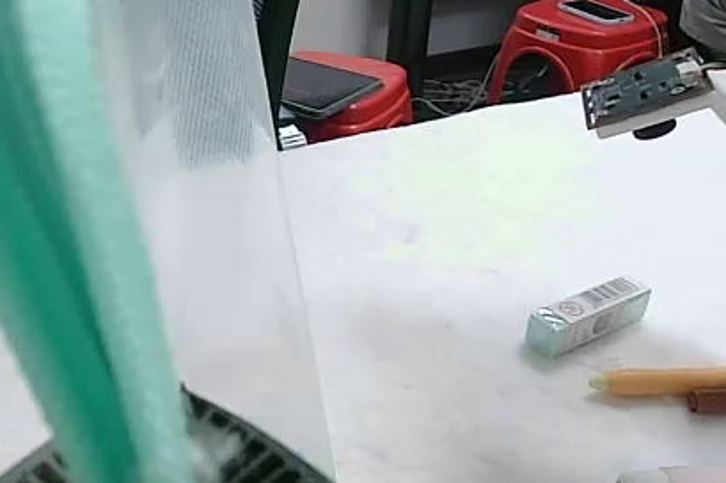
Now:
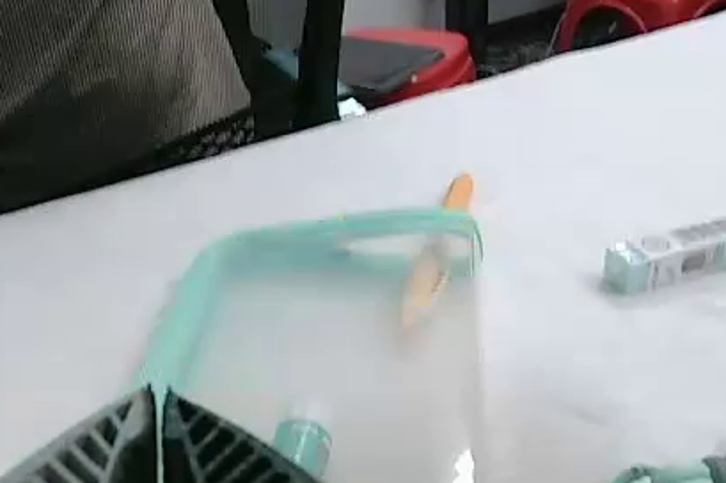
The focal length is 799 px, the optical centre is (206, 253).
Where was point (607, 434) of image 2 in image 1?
[504, 477]
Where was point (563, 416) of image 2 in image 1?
[466, 457]
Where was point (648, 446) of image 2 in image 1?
out of view
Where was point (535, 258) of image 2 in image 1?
[452, 302]
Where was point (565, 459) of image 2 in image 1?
out of view
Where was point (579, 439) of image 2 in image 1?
[479, 480]
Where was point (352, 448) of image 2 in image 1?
hidden
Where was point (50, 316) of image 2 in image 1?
out of view
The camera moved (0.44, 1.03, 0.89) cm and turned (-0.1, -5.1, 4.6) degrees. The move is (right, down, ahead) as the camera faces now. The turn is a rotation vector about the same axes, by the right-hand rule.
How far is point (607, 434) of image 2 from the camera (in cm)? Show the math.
Match in image 1: (504, 477)
Lens distortion: small
Corrected for the turn = (504, 477) rotated by (0.1, 5.1, -4.6) degrees = (606, 456)
Disparity in y = 456 - 434 = 22 px
Pixels from centre = 456 - 253 = 203 px
Depth = (focal length × move down - pixels from centre × move ahead) / disparity = (799 × 1.03 - 203 × 0.89) / 22 = (822.97 - 180.67) / 22 = 642.3 / 22 = 29.2 cm
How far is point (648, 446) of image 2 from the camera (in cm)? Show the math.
Match in image 1: out of view, so can't triangulate
Depth ≈ 27.6 cm
